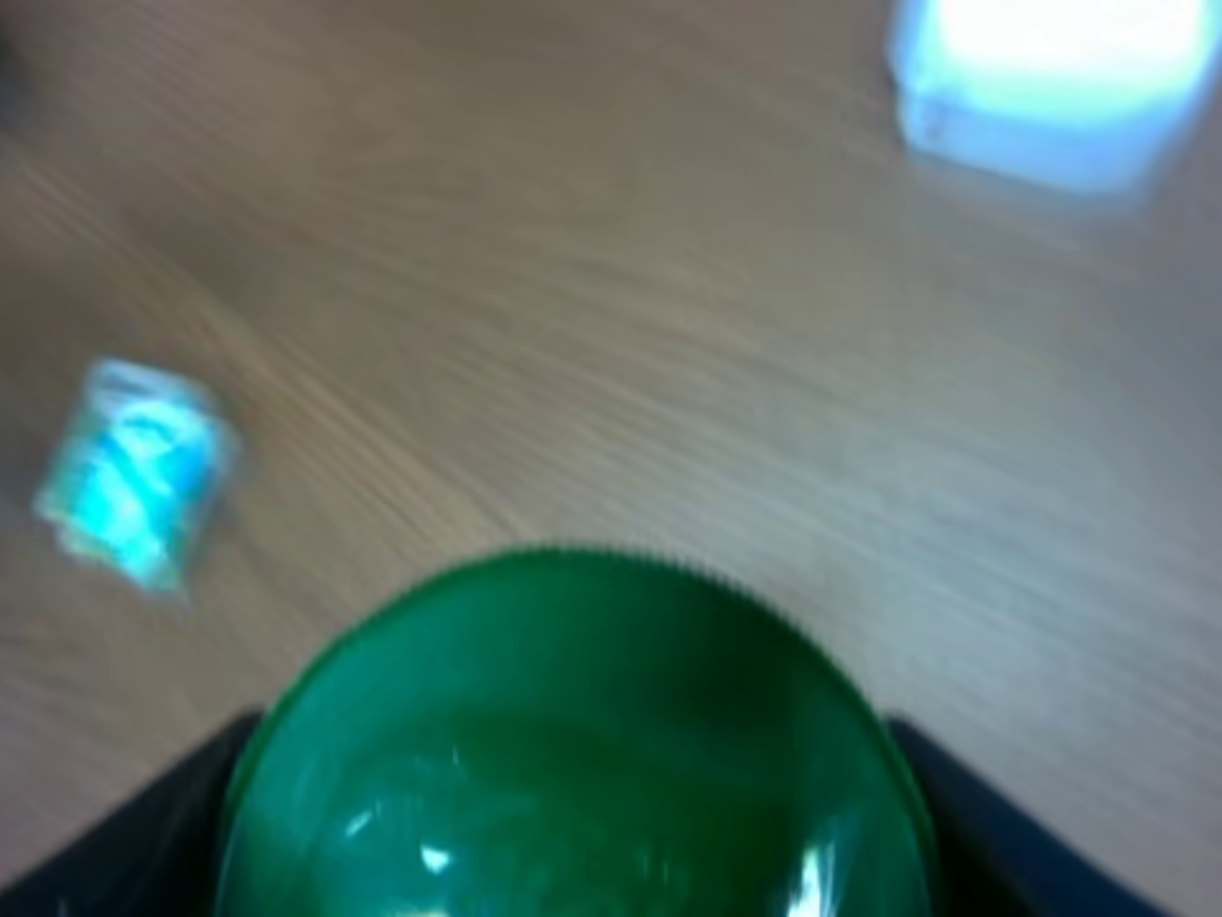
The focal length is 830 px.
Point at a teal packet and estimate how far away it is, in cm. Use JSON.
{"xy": [146, 454], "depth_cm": 35.1}
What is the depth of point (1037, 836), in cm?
6.5
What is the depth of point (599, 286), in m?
0.369
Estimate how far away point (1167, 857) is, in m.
0.263
